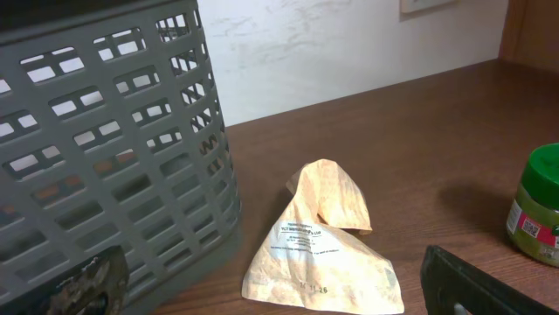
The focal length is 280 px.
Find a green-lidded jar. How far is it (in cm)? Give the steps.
Pixel: (533, 222)
Edges: (532, 151), (532, 256)
Size in pixels = 256 - 151 = 105 px
Physical size ≈ 9.0 cm
Distance = focal length × physical size / size in pixels = 280 × 9.0 / 105 = 24.0 cm
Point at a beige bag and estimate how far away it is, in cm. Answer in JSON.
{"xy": [317, 271], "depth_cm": 23.6}
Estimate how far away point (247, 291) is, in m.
0.268
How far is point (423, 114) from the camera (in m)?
0.497
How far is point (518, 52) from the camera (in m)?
0.576
